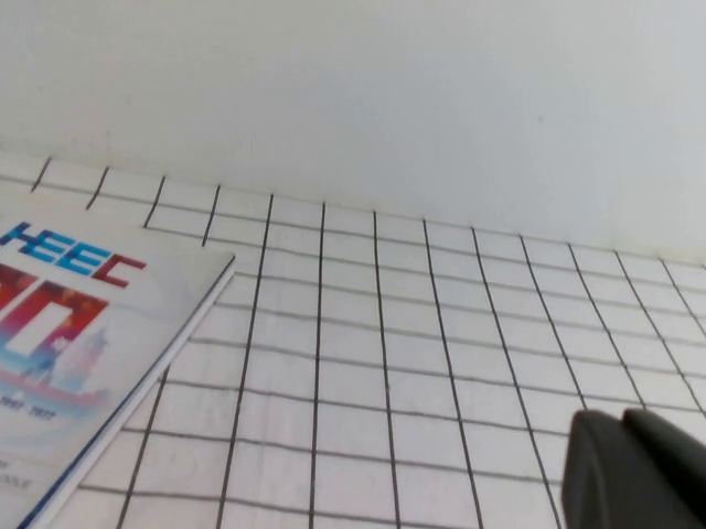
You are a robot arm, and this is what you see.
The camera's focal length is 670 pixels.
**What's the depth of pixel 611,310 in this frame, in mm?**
I'd say 571 millimetres.

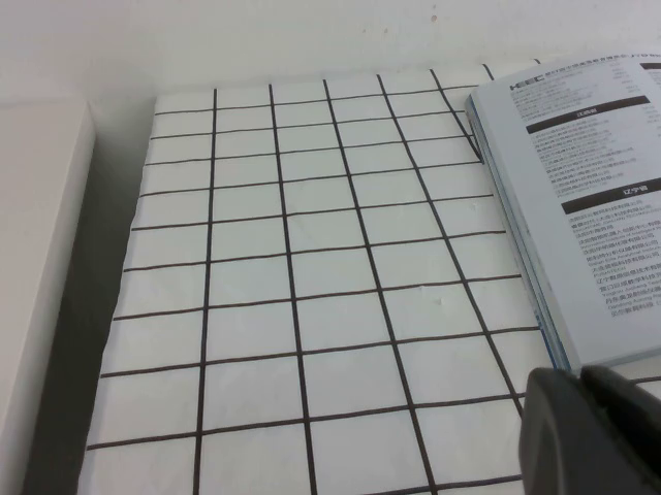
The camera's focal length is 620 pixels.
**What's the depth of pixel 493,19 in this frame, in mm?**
I'd say 563 millimetres.

